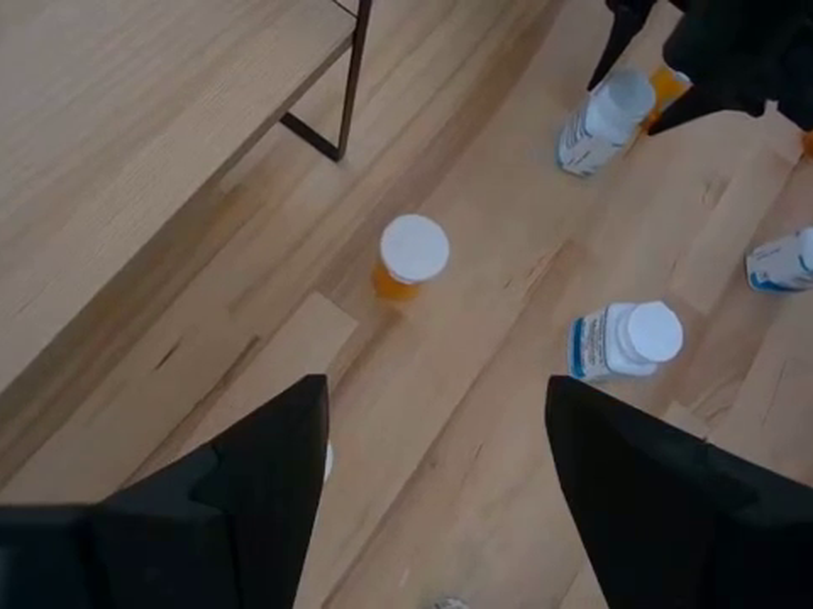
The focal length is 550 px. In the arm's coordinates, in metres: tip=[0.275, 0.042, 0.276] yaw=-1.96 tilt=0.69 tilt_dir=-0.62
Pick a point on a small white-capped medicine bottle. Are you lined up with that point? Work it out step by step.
Small white-capped medicine bottle: pixel (810, 259)
Spot straight below the gripper: (334, 463)
Offset right in the picture ≈ 0.349 m
Offset up in the picture ≈ 0.148 m
Picture right, in the arm's axes = (cos(yaw), sin(yaw)) = (cos(-1.96), sin(-1.96)) = (-0.379, -0.925)
Picture up, in the arm's axes = (-sin(yaw), cos(yaw)) = (0.925, -0.379)
Move = offset right · picture right + offset up · picture up = 0.349 · (-0.379, -0.925) + 0.148 · (0.925, -0.379) = (0.005, -0.379) m
New position = tip + move = (0.275, 0.042) + (0.005, -0.379) = (0.280, -0.337) m
Distance to move = √(0.005² + (-0.379)²) = 0.379 m
Lined up (within 0.02 m)? 0.379 ≥ 0.02, so no
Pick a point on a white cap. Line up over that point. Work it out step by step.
White cap: pixel (415, 247)
Spot straight below the gripper: (334, 463)
Offset right in the picture ≈ 0.041 m
Offset up in the picture ≈ 0.131 m
Picture right, in the arm's axes = (cos(yaw), sin(yaw)) = (cos(-1.96), sin(-1.96)) = (-0.379, -0.925)
Picture up, in the arm's axes = (-sin(yaw), cos(yaw)) = (0.925, -0.379)
Move = offset right · picture right + offset up · picture up = 0.041 · (-0.379, -0.925) + 0.131 · (0.925, -0.379) = (0.106, -0.088) m
New position = tip + move = (0.275, 0.042) + (0.106, -0.088) = (0.381, -0.046) m
Distance to move = √(0.106² + (-0.088)²) = 0.138 m
Lined up to begin with (within 0.02 m)? 0.138 ≥ 0.02, so no
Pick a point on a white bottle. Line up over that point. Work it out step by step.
White bottle: pixel (625, 339)
Spot straight below the gripper: (334, 463)
Offset right in the picture ≈ 0.177 m
Offset up in the picture ≈ 0.075 m
Picture right, in the arm's axes = (cos(yaw), sin(yaw)) = (cos(-1.96), sin(-1.96)) = (-0.379, -0.925)
Picture up, in the arm's axes = (-sin(yaw), cos(yaw)) = (0.925, -0.379)
Move = offset right · picture right + offset up · picture up = 0.177 · (-0.379, -0.925) + 0.075 · (0.925, -0.379) = (0.002, -0.192) m
New position = tip + move = (0.275, 0.042) + (0.002, -0.192) = (0.277, -0.150) m
Distance to move = √(0.002² + (-0.192)²) = 0.192 m
Lined up to begin with (within 0.02 m)? 0.192 ≥ 0.02, so no
